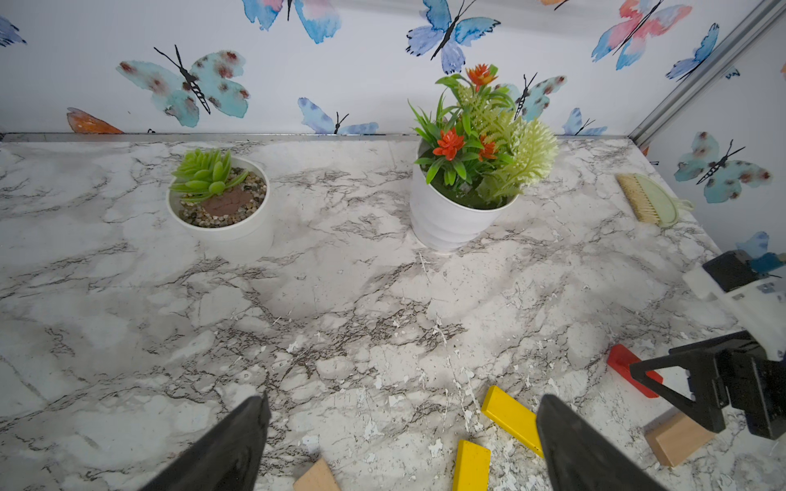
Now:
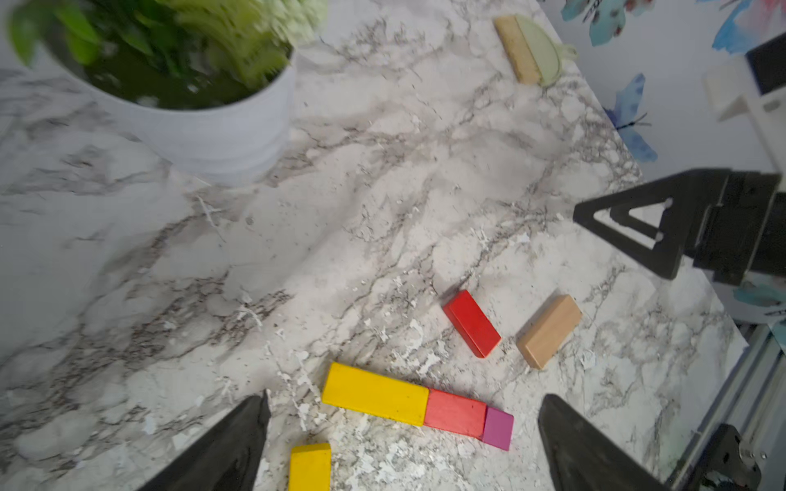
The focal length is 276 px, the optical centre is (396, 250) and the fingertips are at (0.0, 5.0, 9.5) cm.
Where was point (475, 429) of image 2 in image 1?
out of view
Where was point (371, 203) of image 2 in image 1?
[521, 283]
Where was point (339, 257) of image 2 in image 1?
[498, 314]
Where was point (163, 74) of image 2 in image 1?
[451, 188]
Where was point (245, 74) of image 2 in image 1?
[492, 195]
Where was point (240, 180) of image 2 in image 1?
[443, 248]
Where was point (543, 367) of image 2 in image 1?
[674, 468]
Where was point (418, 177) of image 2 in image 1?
[556, 273]
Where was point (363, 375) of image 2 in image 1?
[516, 403]
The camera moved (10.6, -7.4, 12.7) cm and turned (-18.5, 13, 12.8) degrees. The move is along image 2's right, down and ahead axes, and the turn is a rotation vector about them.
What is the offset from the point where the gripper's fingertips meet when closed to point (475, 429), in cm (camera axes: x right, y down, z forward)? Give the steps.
In image 1: out of view, so can't triangulate
Depth by eye ≈ 25.5 cm
Right of the camera ≈ 7.2 cm
Down from the camera ≈ 15.5 cm
Offset = (right, down, depth) − fingertips = (7.2, 15.5, 25.5) − (0.0, 5.0, 9.5) = (7.2, 10.5, 16.0) cm
Would closing now pinch that exact spot? no
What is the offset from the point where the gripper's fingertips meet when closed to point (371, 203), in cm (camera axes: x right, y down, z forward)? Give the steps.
In image 1: (521, 283)
Lens distortion: small
With the camera's turn undone = (521, 283) rotated by (18.5, -13, -12.8) degrees = (448, 173)
Disparity in x = 448 − 371 = 77 px
Pixels from centre = 448 − 396 = 52 px
Depth = (focal length × move right − pixels from centre × move ahead) / disparity = (276 × 10.6 − 52 × 12.7) / 77 = (2925.6 − 660.4) / 77 = 2265.2 / 77 = 29.4 cm
Right of the camera ≈ -2.7 cm
Down from the camera ≈ -4.6 cm
Offset = (right, down, depth) − fingertips = (-2.7, -4.6, 29.4) − (0.0, 5.0, 9.5) = (-2.7, -9.6, 19.9) cm
Would closing now pinch that exact spot? no
